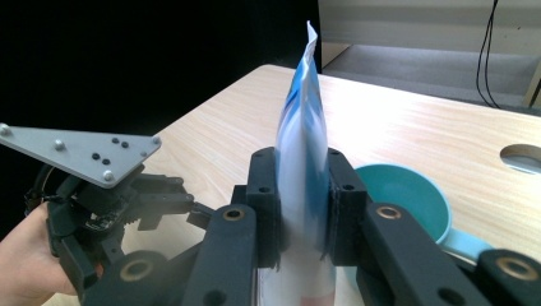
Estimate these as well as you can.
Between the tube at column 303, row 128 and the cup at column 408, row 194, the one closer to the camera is the tube.
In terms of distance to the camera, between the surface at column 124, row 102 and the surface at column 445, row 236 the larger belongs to the surface at column 124, row 102.
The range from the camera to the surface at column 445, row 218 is 192 mm.
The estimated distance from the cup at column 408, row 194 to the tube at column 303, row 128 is 197 mm.
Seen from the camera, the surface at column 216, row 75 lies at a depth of 1328 mm.
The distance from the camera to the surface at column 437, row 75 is 1601 mm.
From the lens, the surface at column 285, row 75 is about 637 mm away.
